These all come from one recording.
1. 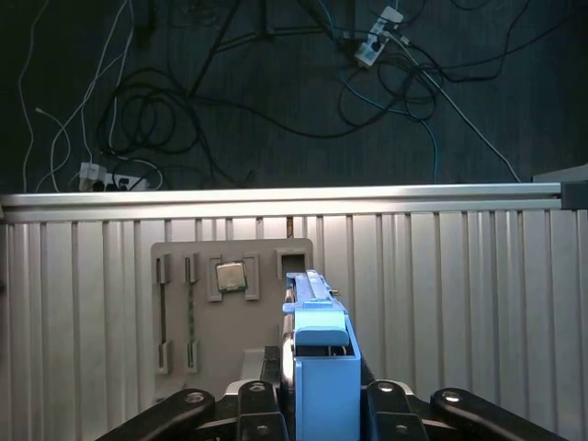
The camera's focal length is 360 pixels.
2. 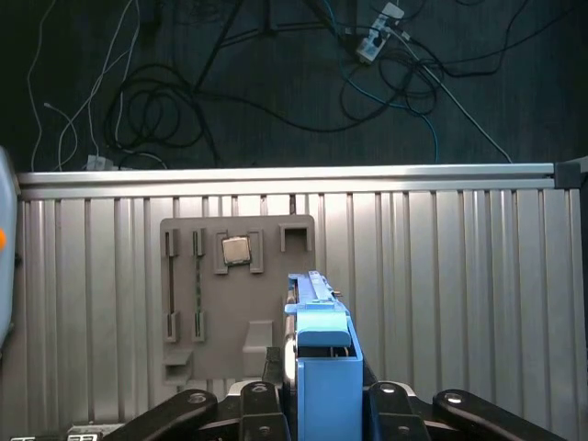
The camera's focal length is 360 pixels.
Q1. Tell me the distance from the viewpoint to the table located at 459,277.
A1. 514 millimetres

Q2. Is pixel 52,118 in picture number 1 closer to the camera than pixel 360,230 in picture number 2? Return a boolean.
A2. false

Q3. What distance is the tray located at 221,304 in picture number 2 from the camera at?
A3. 486 millimetres

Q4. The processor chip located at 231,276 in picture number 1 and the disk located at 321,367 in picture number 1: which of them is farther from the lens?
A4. the processor chip

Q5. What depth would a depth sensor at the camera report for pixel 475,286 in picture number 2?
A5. 515 millimetres

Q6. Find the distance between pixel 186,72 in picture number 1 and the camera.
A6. 1336 millimetres

